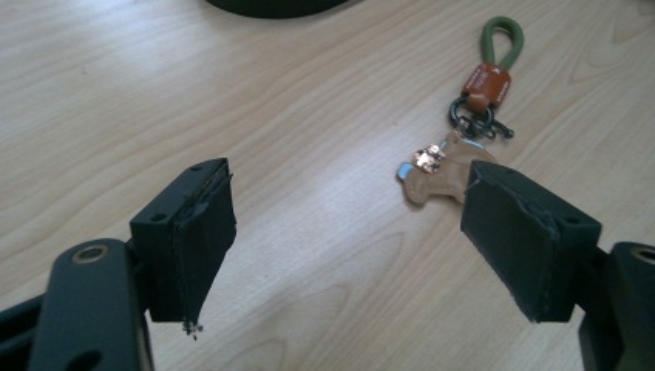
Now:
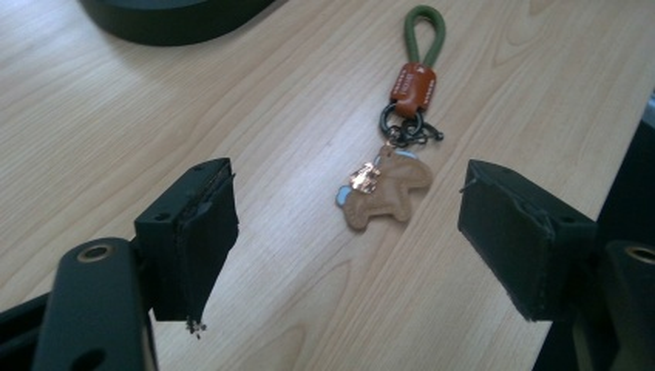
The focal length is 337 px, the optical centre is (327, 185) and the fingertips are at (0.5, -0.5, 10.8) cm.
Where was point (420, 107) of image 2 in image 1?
[492, 103]
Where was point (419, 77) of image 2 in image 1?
[494, 76]
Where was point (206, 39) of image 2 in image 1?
[290, 16]
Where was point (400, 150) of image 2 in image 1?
[468, 140]
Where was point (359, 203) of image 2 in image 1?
[420, 180]
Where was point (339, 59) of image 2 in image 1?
[414, 52]
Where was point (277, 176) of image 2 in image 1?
[341, 143]
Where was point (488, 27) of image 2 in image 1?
[567, 47]
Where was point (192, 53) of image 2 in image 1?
[276, 26]
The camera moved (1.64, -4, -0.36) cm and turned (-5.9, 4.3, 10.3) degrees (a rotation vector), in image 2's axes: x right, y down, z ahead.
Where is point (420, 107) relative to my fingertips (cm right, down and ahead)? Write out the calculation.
Same point in image 1: (492, 103)
Lens distortion: small
Corrected for the turn = (492, 103) rotated by (5.9, -4.3, -10.3) degrees = (447, 42)
Shift in y = 42 - 107 = -65 px
Pixels from centre = 42 - 185 = -143 px
Depth = (focal length * move down - pixels from centre * move ahead) / shift = (337 * (-4) - (-143) * (-0.36)) / (-65) = (-1348 - 51.48) / (-65) = -1399.48 / (-65) = 21.5 cm
Right of the camera = (x - centre x) * depth / focal length = (420 - 327) * 21.5 / 337 = 5.9 cm
Down from the camera = (y - centre y) * depth / focal length = (107 - 185) * 21.5 / 337 = -5.0 cm
From the fingertips = (right, down, depth) - fingertips = (5.9, -5.0, 21.5) - (0.5, -0.5, 10.8) = (5.4, -4.5, 10.7) cm
Between the fingers? no
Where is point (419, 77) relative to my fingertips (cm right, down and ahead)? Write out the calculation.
Same point in image 1: (494, 76)
Lens distortion: small
Corrected for the turn = (494, 76) rotated by (5.9, -4.3, -10.3) degrees = (445, 14)
Shift in y = 14 - 77 = -63 px
Pixels from centre = 14 - 185 = -171 px
Depth = (focal length * move down - pixels from centre * move ahead) / shift = (337 * (-4) - (-171) * (-0.36)) / (-63) = (-1348 - 61.56) / (-63) = -1409.56 / (-63) = 22.4 cm
Right of the camera = (x - centre x) * depth / focal length = (419 - 327) * 22.4 / 337 = 6.1 cm
Down from the camera = (y - centre y) * depth / focal length = (77 - 185) * 22.4 / 337 = -7.2 cm
From the fingertips = (right, down, depth) - fingertips = (6.1, -7.2, 22.4) - (0.5, -0.5, 10.8) = (5.6, -6.7, 11.6) cm
Between the fingers? no
